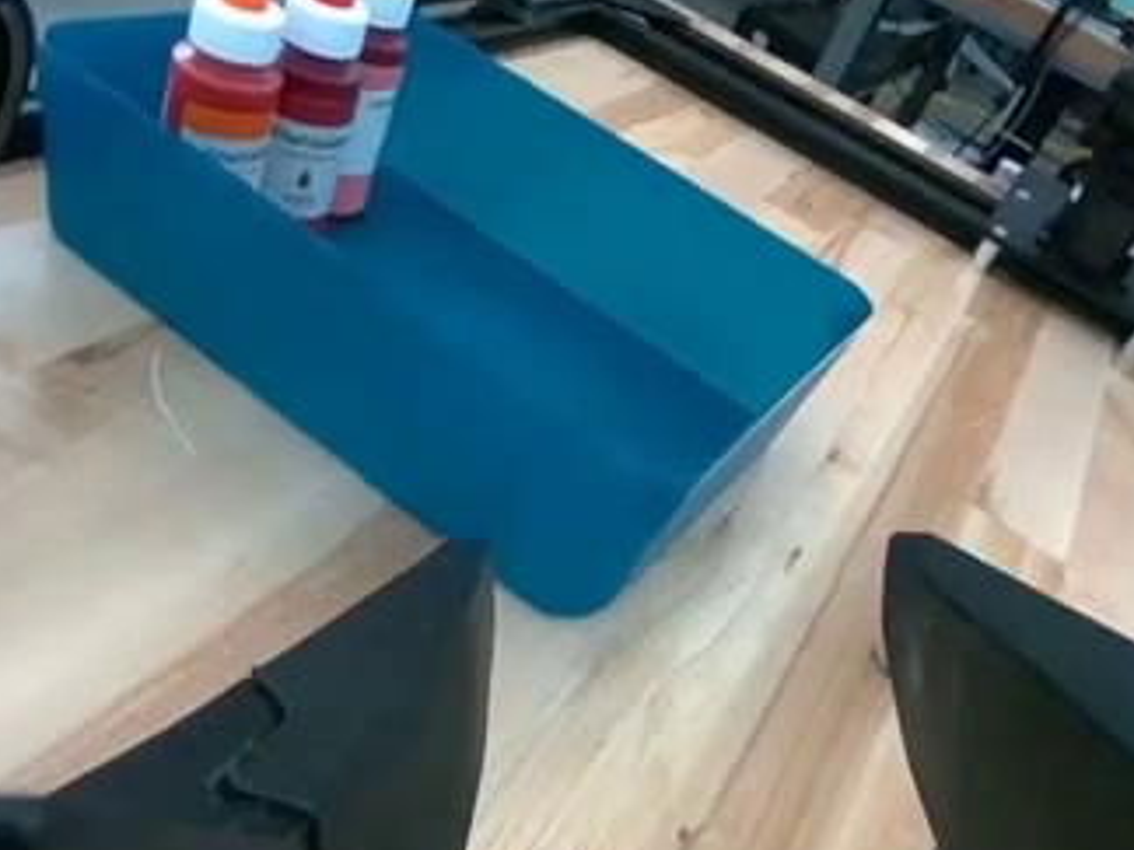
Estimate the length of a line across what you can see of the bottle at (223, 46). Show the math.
Physical span ≈ 2.9 cm
Edge pixels: (182, 38), (278, 58)
Span in pixels = √((278 − 182)² + (58 − 38)²) = 98 px
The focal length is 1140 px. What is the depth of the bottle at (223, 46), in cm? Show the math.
Distance from the camera = focal length × physical span ÷ span in pixels = 1140 × 2.9 ÷ 98 = 33.7 cm
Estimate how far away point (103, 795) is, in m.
0.060
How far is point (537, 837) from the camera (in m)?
0.271
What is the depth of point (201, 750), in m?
0.065
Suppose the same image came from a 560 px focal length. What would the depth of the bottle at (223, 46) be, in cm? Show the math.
Distance from the camera = focal length × physical span ÷ span in pixels = 560 × 2.9 ÷ 98 = 16.6 cm
